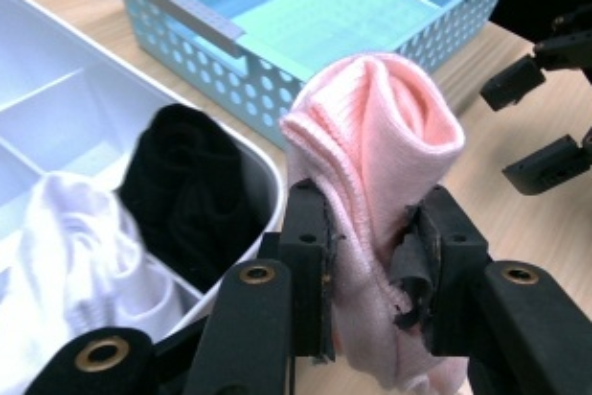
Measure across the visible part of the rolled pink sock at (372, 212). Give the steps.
Real size ~ 7.5 cm
Edge pixels: (372, 54), (372, 374)
Size in the image = 374 - 54 = 320 px
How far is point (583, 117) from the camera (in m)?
0.371
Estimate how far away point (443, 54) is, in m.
0.362
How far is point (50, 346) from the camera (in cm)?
13.8
